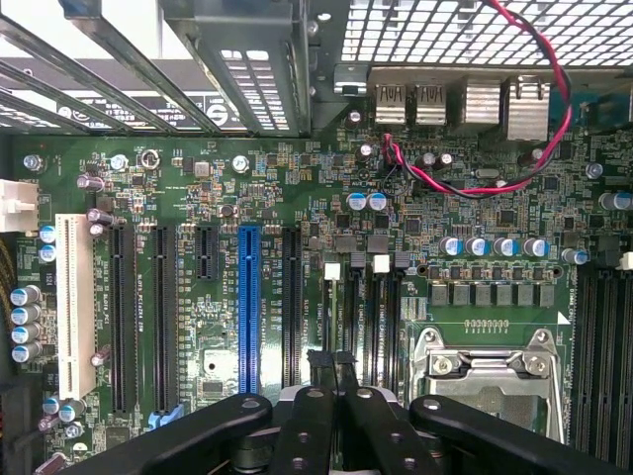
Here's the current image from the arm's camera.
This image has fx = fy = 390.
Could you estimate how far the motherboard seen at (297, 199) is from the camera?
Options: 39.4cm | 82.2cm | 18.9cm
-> 18.9cm
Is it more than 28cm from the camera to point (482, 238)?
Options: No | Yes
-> No
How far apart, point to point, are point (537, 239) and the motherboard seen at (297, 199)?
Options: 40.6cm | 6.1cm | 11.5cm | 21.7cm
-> 11.5cm
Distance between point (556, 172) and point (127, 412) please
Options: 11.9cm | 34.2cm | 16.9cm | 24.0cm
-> 24.0cm
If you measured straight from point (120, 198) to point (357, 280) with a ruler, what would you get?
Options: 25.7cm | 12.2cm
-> 12.2cm
